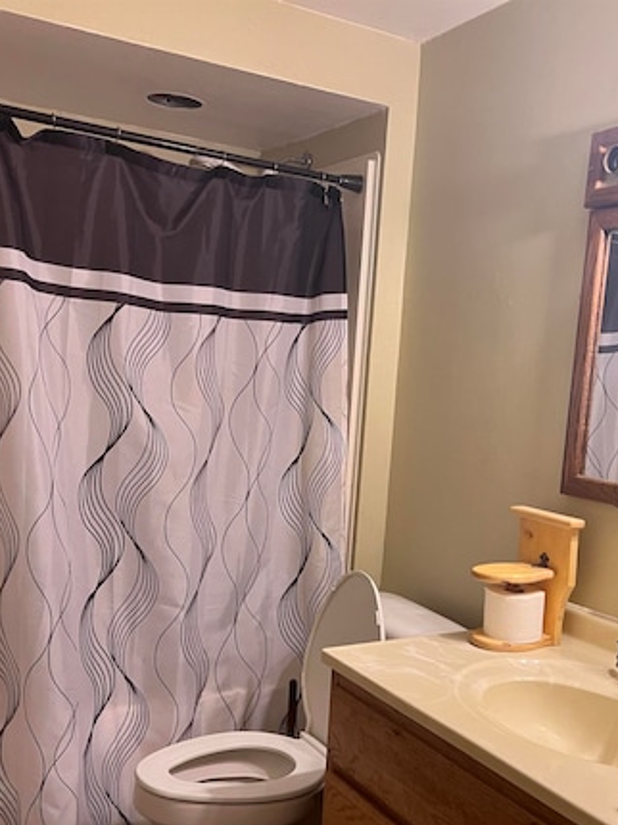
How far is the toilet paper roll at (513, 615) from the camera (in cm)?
184.8
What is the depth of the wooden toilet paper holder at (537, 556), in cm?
188.9
